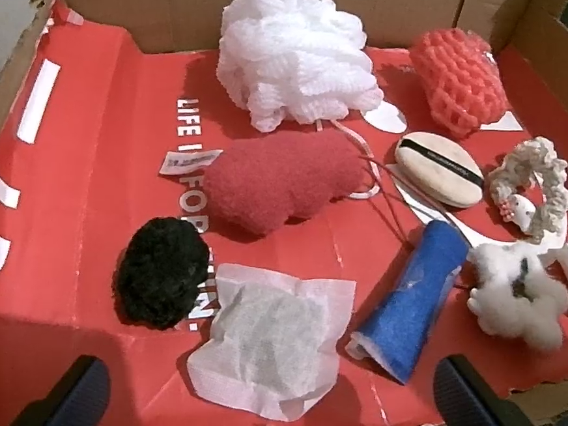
- Before I do anything, I need to know how wide the black puff at (163,267) is. Tell me briefly.
- roughly 1.2 inches
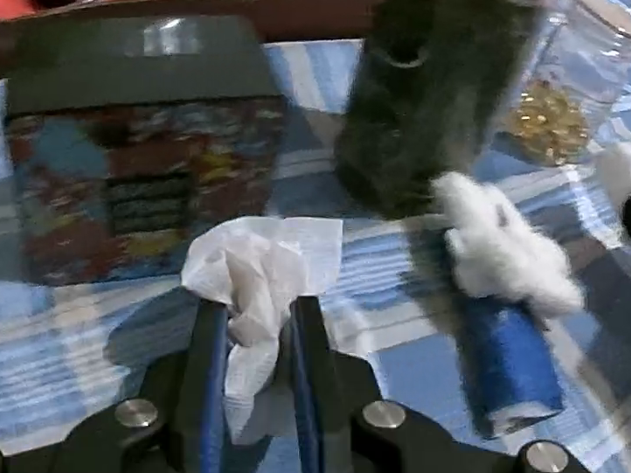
- Before I do anything, I need to know how wide the cardboard box at (142,132) is. Tell me briefly.
- roughly 2.6 inches
